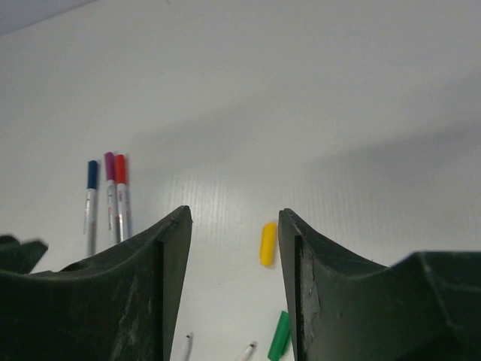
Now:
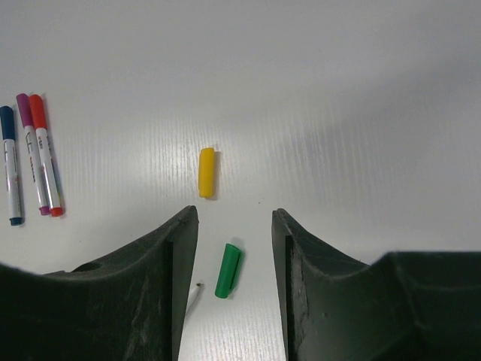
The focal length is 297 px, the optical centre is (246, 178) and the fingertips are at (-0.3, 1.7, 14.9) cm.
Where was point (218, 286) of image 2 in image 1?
[271, 349]
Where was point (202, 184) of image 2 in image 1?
[263, 254]
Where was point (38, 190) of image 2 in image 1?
[113, 237]
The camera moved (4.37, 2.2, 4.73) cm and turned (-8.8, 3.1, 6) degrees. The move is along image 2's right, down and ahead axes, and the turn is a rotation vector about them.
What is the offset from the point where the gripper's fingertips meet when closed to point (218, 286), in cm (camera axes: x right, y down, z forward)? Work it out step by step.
In image 1: (271, 349)
Lens distortion: small
Corrected for the turn = (271, 349) rotated by (8.8, -3.1, -6) degrees = (268, 290)
Disparity in x = 268 - 218 = 50 px
Pixels from centre = 268 - 246 = 22 px
Depth = (focal length * move right - pixels from centre * move ahead) / disparity = (297 * 4.37 - 22 * 4.73) / 50 = (1297.89 - 104.06) / 50 = 1193.83 / 50 = 23.9 cm
Right of the camera = (x - centre x) * depth / focal length = (218 - 246) * 23.9 / 297 = -2.3 cm
Down from the camera = (y - centre y) * depth / focal length = (286 - 178) * 23.9 / 297 = 8.7 cm
From the fingertips = (right, down, depth) - fingertips = (-2.3, 8.7, 23.9) - (-0.3, 1.7, 14.9) = (-2.0, 7.0, 9.0) cm
If I closed now, would that point be between the fingertips? no
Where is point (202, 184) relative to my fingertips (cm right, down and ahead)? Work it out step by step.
In image 1: (263, 254)
Lens distortion: small
Corrected for the turn = (263, 254) rotated by (8.8, -3.1, -6) degrees = (252, 206)
Disparity in x = 252 - 202 = 50 px
Pixels from centre = 252 - 246 = 6 px
Depth = (focal length * move right - pixels from centre * move ahead) / disparity = (297 * 4.37 - 6 * 4.73) / 50 = (1297.89 - 28.38) / 50 = 1269.51 / 50 = 25.4 cm
Right of the camera = (x - centre x) * depth / focal length = (202 - 246) * 25.4 / 297 = -3.8 cm
Down from the camera = (y - centre y) * depth / focal length = (184 - 178) * 25.4 / 297 = 0.5 cm
From the fingertips = (right, down, depth) - fingertips = (-3.8, 0.5, 25.4) - (-0.3, 1.7, 14.9) = (-3.5, -1.2, 10.5) cm
If I closed now, would that point be between the fingertips? no
